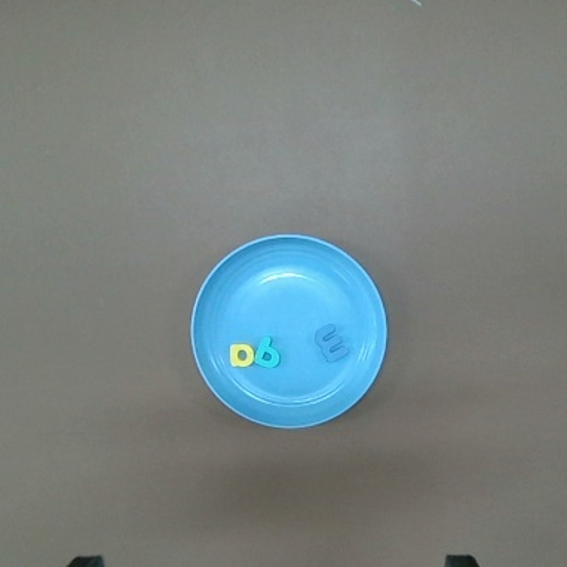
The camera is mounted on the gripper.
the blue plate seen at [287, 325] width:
196 mm
